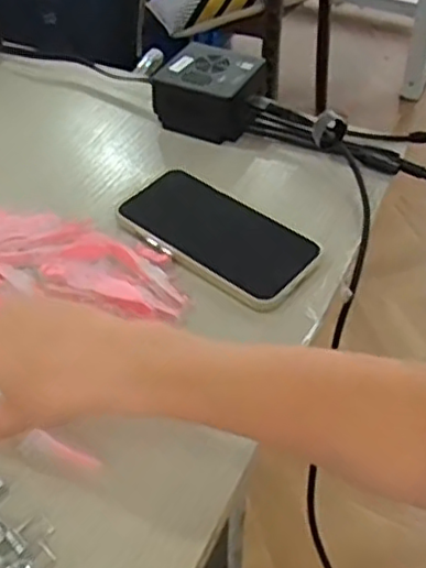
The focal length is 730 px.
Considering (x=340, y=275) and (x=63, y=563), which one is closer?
(x=63, y=563)

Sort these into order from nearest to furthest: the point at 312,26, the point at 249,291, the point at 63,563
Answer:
the point at 63,563, the point at 249,291, the point at 312,26

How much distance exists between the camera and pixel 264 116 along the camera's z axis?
1.978ft

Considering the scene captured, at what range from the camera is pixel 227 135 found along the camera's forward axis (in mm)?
601

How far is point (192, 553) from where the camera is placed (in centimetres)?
37.7

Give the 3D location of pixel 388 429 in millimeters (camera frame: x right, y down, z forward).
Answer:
(79, 65, 337)

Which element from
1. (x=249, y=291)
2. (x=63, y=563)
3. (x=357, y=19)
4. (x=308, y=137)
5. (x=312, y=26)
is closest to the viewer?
(x=63, y=563)

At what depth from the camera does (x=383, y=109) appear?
1961 mm

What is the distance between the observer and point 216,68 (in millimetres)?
594

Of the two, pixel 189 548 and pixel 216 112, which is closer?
pixel 189 548

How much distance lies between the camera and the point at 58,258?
1.639 ft

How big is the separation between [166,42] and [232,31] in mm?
134

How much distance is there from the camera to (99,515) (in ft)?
1.27

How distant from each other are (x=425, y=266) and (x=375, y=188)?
0.95 metres

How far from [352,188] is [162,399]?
0.28 m

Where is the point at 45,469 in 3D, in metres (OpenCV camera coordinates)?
(-0.091, 0.100, 0.402)

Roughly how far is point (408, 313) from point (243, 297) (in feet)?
3.25

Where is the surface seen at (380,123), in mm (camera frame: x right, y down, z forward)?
(460, -440, 1977)

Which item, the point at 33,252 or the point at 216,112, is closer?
the point at 33,252

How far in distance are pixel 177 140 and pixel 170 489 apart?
313 millimetres

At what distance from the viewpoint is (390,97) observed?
6.367 feet

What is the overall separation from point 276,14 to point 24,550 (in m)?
1.19

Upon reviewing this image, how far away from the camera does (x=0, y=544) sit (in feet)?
1.22
